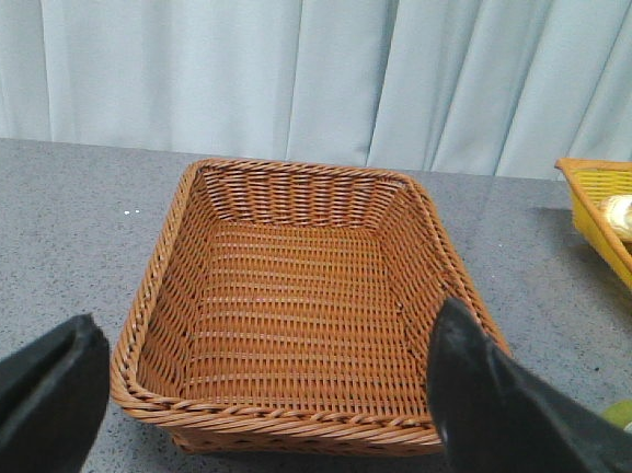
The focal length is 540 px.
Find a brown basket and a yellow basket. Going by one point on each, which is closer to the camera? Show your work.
Brown basket: pixel (295, 289), depth ≈ 47.2 cm
Yellow basket: pixel (594, 180), depth ≈ 61.9 cm
Compare the depths: 47.2 < 61.9
Answer: brown basket
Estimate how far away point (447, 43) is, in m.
0.67
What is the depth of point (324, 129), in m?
0.73
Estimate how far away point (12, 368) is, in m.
0.08
